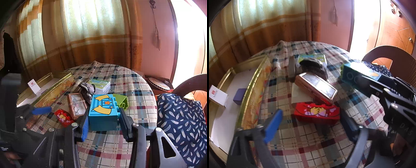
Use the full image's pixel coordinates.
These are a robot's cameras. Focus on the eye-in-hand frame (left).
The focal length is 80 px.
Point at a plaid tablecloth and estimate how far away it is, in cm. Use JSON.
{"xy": [137, 93], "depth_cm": 21.1}
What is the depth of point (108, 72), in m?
0.358
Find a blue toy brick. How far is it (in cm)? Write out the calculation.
Location: (103, 110)
Edges: (88, 113), (118, 112)
Size in pixels = sqrt((118 - 88)^2 + (113 - 112)^2) = 30 px
True size: about 3.9 cm
Distance = focal length * true size / size in pixels = 80 * 3.9 / 30 = 10.4 cm
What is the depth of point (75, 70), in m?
0.441
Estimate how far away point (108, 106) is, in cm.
11.5
